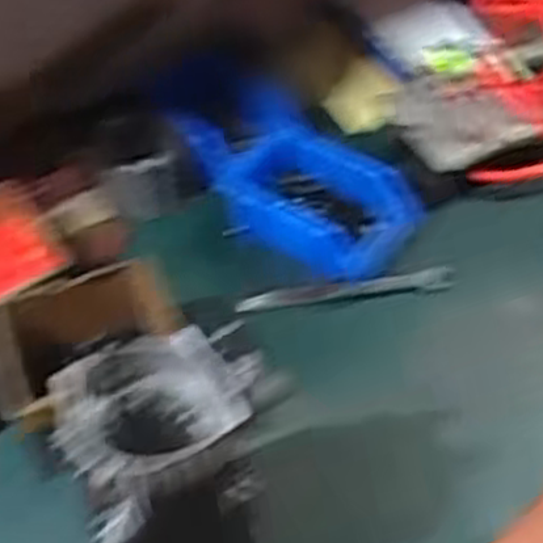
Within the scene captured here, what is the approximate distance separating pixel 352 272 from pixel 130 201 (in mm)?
281

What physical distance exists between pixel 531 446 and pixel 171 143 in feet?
1.81

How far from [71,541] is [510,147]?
62.1cm

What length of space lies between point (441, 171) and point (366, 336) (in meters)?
0.22

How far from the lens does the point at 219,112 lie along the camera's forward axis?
49.05 inches

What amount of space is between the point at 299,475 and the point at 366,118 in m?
0.49

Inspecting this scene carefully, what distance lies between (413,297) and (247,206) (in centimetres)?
20.5

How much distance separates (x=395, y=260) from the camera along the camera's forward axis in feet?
3.49

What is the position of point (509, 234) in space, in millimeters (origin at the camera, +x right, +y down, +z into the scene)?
(265, -42, 1101)

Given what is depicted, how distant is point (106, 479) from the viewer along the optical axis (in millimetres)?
692

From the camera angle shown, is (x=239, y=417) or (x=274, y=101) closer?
(x=239, y=417)

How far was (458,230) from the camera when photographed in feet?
3.66

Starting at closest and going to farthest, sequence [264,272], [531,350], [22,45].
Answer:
1. [531,350]
2. [264,272]
3. [22,45]

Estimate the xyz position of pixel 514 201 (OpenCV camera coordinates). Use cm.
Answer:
(27.9, -8.0, 113.2)

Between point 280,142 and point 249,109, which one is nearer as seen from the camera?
point 280,142

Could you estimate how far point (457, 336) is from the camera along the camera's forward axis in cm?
100.8

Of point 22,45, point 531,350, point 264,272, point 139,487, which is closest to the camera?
point 139,487

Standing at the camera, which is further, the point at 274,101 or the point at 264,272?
the point at 274,101

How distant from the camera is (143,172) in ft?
3.72

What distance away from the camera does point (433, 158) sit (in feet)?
3.63

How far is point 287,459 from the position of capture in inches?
36.22

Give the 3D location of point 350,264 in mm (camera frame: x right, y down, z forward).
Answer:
(84, -8, 1060)

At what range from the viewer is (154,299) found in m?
1.03
